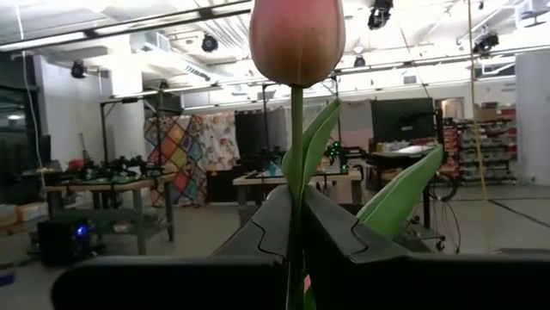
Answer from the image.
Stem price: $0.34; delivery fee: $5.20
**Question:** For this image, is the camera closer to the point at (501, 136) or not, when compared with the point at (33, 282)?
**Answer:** no

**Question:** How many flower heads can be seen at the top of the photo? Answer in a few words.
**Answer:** Just one

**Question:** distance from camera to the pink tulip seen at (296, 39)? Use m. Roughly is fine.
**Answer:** 0.1 m

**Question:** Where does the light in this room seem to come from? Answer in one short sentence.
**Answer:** The room is lit by bright lights along the ceiling.

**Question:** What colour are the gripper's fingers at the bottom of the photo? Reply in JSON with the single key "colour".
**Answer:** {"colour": "black"}

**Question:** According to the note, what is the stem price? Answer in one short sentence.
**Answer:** The stem price is $0.34.

